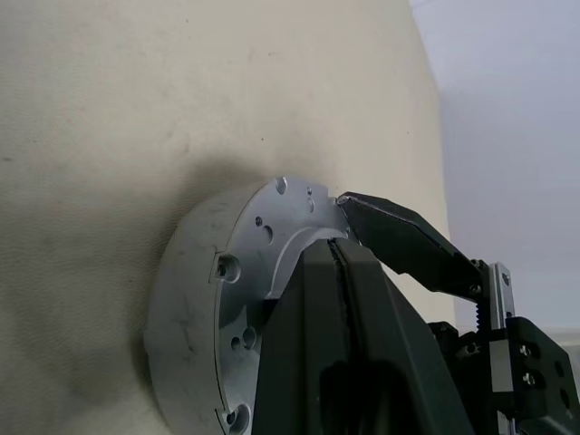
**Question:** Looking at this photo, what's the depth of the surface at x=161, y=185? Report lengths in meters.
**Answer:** 0.115m

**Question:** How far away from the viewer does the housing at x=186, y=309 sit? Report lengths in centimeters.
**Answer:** 9.1cm

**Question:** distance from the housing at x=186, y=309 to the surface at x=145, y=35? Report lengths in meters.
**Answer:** 0.091m

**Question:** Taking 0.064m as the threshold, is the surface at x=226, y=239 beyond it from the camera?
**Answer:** yes

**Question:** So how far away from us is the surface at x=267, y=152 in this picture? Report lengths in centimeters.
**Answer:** 17.1cm

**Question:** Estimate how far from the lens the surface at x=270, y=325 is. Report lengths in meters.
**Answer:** 0.070m

